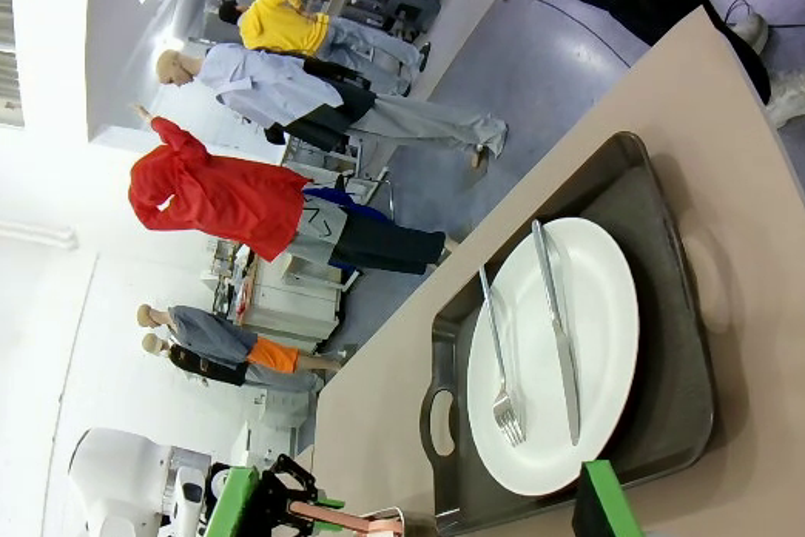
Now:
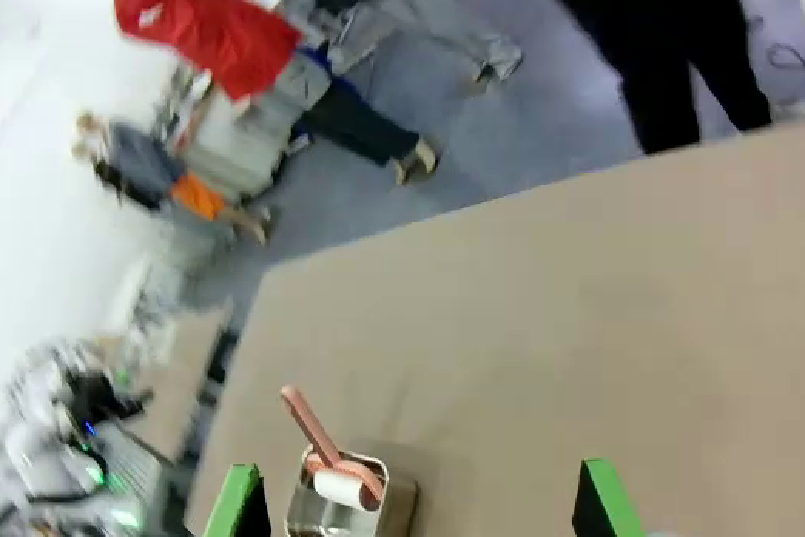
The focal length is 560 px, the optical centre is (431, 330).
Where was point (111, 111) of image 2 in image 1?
[168, 299]
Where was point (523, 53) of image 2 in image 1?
[507, 123]
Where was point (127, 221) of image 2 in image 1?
[217, 396]
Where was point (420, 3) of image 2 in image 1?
[398, 114]
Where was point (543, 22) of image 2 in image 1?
[514, 88]
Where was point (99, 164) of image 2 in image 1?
[172, 350]
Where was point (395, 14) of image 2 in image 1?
[382, 131]
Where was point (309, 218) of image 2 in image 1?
hidden
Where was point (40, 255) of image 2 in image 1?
hidden
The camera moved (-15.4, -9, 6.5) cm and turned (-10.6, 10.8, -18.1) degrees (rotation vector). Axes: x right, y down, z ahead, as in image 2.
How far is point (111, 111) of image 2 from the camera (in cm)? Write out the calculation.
Same point in image 1: (168, 299)
Lens distortion: too large to triangulate
Depth: about 439.9 cm
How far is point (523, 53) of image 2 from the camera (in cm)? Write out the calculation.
Same point in image 1: (507, 123)
Lens distortion: too large to triangulate
Depth: about 239.6 cm
